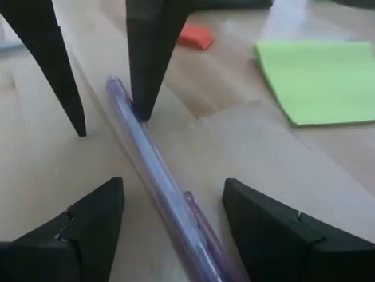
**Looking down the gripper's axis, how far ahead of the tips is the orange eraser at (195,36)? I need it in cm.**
12.5 cm forward.

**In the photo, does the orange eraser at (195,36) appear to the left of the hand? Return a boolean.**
false

